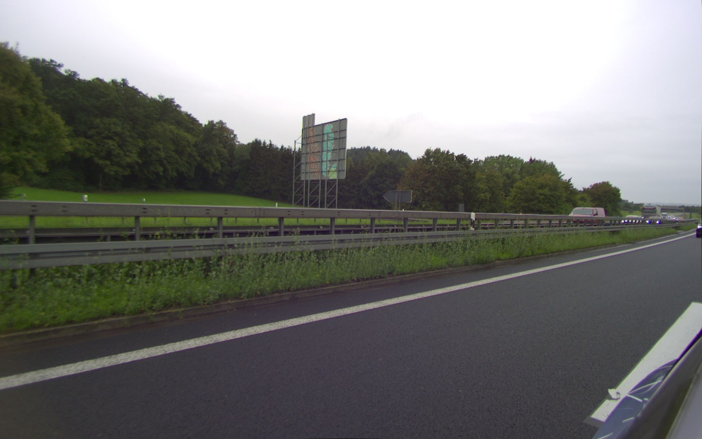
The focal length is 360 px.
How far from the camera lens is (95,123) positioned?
3080 inches

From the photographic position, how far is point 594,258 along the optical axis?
43.6 feet

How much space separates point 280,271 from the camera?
6.89 metres

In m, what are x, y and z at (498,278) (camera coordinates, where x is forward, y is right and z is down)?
(8.80, 3.69, 1.47)

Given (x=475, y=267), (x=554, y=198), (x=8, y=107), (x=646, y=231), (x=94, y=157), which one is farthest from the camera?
(x=94, y=157)

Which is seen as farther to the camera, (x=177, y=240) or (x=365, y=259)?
(x=365, y=259)

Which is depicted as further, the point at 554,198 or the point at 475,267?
the point at 554,198

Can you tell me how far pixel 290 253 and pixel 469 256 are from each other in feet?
18.8

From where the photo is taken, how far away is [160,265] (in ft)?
19.8

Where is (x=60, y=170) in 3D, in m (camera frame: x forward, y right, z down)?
(77.06, -60.70, -9.17)

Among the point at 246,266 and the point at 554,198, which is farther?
the point at 554,198

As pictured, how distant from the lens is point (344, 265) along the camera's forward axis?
299 inches

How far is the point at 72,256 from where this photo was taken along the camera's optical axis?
5.06 m

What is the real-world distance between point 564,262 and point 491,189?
46.1m

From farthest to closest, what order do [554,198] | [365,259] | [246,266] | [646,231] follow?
[554,198] > [646,231] > [365,259] > [246,266]

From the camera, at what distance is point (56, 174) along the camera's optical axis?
73973 millimetres

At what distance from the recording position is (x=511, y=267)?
10.4 m

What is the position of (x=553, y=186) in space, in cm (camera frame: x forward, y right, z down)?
(7068, 4031, -541)

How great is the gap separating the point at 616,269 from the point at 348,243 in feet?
26.6

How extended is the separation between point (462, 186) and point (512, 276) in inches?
1644

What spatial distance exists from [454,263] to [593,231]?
12.9m

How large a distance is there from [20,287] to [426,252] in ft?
25.4

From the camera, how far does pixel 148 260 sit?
19.0ft
